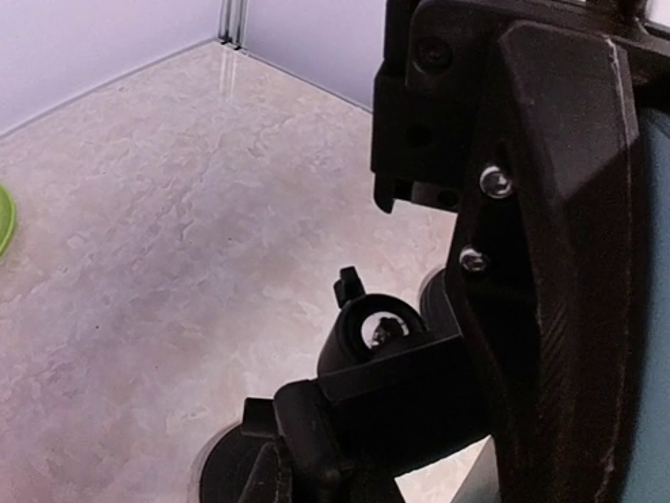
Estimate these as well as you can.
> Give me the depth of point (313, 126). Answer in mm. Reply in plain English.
Point (313, 126) is at a depth of 568 mm.
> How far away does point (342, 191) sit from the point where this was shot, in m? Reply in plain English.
Measured from the camera, point (342, 191) is 0.494 m away.
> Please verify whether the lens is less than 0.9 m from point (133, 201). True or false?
true
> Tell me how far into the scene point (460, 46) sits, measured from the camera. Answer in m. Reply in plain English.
In camera coordinates, point (460, 46) has a depth of 0.080 m.
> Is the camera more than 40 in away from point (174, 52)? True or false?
false
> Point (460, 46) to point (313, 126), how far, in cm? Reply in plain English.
The real-world distance between point (460, 46) and point (313, 126) is approximately 50.3 cm.
